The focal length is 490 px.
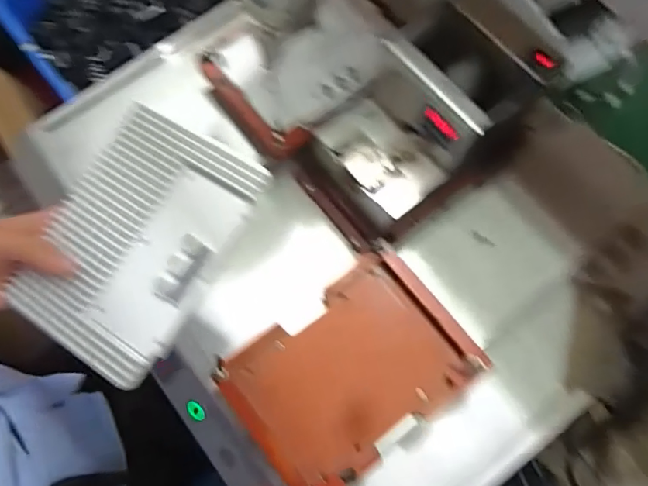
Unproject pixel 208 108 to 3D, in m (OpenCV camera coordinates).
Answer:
(-0.142, -0.164, 0.596)

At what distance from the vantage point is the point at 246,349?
464 millimetres

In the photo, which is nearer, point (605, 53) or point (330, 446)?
point (330, 446)

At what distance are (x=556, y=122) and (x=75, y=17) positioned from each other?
69.3 cm

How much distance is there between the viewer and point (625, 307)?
54.0 centimetres

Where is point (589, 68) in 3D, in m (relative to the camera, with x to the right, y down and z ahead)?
(0.431, -0.283, 0.852)

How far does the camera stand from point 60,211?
14.17 inches

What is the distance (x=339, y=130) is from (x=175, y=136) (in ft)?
0.677

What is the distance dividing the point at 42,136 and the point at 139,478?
559 mm

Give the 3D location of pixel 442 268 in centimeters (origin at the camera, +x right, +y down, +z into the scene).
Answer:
(12.3, 2.8, 52.0)

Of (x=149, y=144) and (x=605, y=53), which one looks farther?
(x=605, y=53)

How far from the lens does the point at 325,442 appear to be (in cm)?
44.4

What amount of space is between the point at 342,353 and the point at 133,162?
0.862ft

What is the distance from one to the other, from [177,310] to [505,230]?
36.7cm

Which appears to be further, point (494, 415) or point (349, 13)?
point (349, 13)

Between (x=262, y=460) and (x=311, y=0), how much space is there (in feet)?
1.454

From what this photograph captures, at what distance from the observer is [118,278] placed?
0.345 m

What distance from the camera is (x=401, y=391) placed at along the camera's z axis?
46.7cm

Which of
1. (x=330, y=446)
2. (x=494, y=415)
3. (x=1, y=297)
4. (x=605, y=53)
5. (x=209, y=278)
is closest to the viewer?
(x=1, y=297)

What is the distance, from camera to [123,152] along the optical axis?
36.4 cm

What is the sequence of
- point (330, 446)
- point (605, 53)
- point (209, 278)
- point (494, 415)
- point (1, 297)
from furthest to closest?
1. point (605, 53)
2. point (209, 278)
3. point (494, 415)
4. point (330, 446)
5. point (1, 297)

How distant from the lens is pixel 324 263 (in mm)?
569

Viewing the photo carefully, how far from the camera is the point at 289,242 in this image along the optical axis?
0.571 meters
